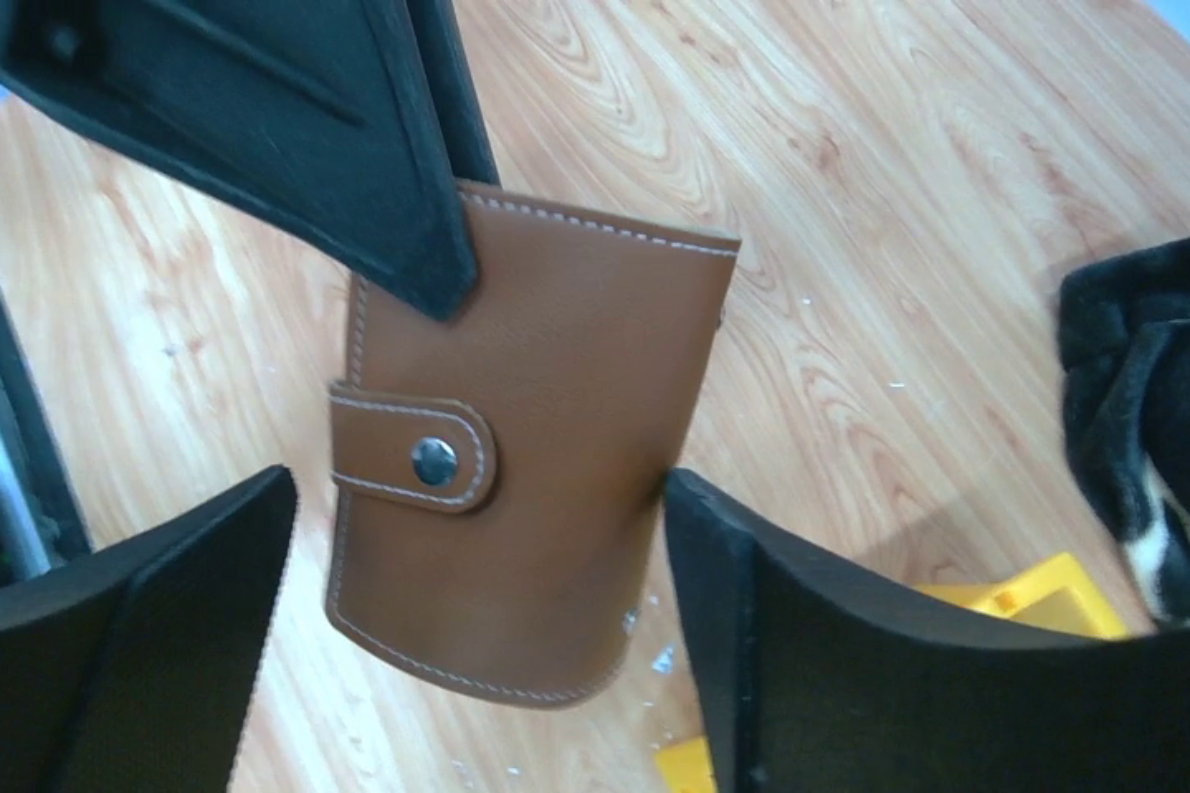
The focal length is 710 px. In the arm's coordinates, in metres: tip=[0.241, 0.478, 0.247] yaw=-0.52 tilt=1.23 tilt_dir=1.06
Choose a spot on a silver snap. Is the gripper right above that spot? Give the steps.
Silver snap: at (433, 455)
Where the gripper would land: (479, 485)
Error right in the picture ≈ -0.008 m
Error up in the picture ≈ 0.001 m
Picture right, in the arm's axes = (cos(yaw), sin(yaw)) = (cos(-0.52), sin(-0.52)) = (0.868, -0.497)
Picture up, in the arm's axes = (-sin(yaw), cos(yaw)) = (0.497, 0.868)
Move = error right × picture right + error up × picture up = -0.008 × (0.868, -0.497) + 0.001 × (0.497, 0.868) = (-0.006, 0.005) m
Goal = tip + move = (0.241, 0.478) + (-0.006, 0.005) = (0.235, 0.483) m
Distance to move = √((-0.006)² + 0.005²) = 0.008 m
Lined up (within 0.02 m)? 0.008 < 0.02, so yes
